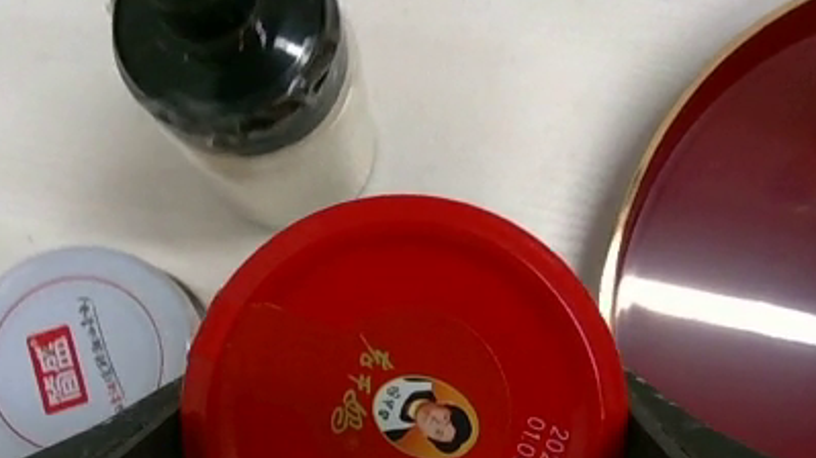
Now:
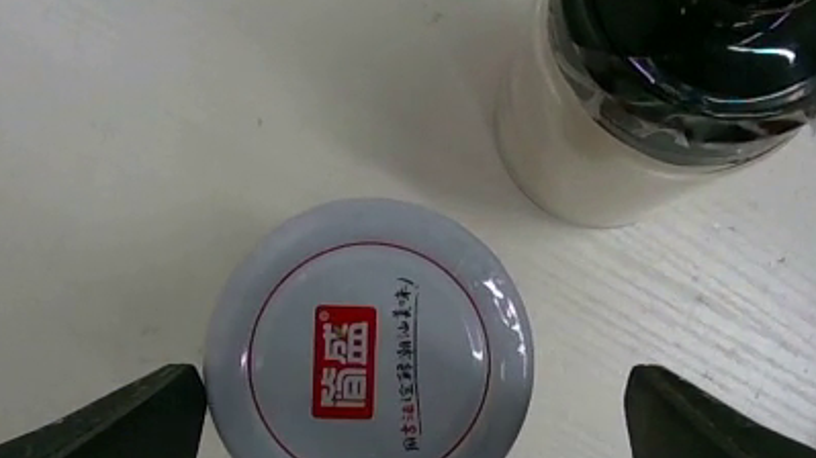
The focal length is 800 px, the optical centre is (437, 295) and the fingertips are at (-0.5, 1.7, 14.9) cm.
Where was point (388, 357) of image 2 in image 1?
[87, 355]
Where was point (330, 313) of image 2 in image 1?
[37, 339]
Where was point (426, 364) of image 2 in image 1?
[115, 351]
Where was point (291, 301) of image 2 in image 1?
[8, 340]
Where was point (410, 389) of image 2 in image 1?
[109, 371]
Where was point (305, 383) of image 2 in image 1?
[34, 392]
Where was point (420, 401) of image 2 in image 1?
[118, 377]
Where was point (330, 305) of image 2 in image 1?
[35, 334]
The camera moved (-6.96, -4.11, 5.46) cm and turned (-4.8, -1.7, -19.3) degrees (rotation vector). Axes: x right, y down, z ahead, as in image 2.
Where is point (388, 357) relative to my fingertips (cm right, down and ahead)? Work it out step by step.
Match in image 1: (87, 355)
Lens distortion: small
Corrected for the turn = (87, 355) rotated by (4.8, 1.7, 19.3) degrees = (124, 175)
Disparity in x = 124 - 388 = -264 px
Pixels from centre = 124 - 437 = -313 px
Depth = (focal length × move right - pixels from centre × move ahead) / disparity = (800 × (-6.96) - (-313) × 5.46) / (-264) = (-5568 - (-1708.98)) / (-264) = -3859.02 / (-264) = 14.6 cm
Right of the camera = (x - centre x) × depth / focal length = (388 - 437) × 14.6 / 800 = -0.9 cm
Down from the camera = (y - centre y) × depth / focal length = (357 - 295) × 14.6 / 800 = 1.1 cm
Offset = (right, down, depth) - fingertips = (-0.9, 1.1, 14.6) - (-0.5, 1.7, 14.9) = (-0.4, -0.6, -0.3) cm
Between the fingers? yes
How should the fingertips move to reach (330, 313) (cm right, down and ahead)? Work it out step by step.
Match in image 1: (37, 339)
Lens distortion: small
Corrected for the turn = (37, 339) rotated by (4.8, 1.7, 19.3) degrees = (83, 143)
Disparity in x = 83 - 330 = -247 px
Pixels from centre = 83 - 437 = -354 px
Depth = (focal length × move right - pixels from centre × move ahead) / disparity = (800 × (-6.96) - (-354) × 5.46) / (-247) = (-5568 - (-1932.84)) / (-247) = -3635.16 / (-247) = 14.7 cm
Right of the camera = (x - centre x) × depth / focal length = (330 - 437) × 14.7 / 800 = -2.0 cm
Down from the camera = (y - centre y) × depth / focal length = (313 - 295) × 14.7 / 800 = 0.3 cm
Offset = (right, down, depth) - fingertips = (-2.0, 0.3, 14.7) - (-0.5, 1.7, 14.9) = (-1.5, -1.4, -0.2) cm
Between the fingers? maybe
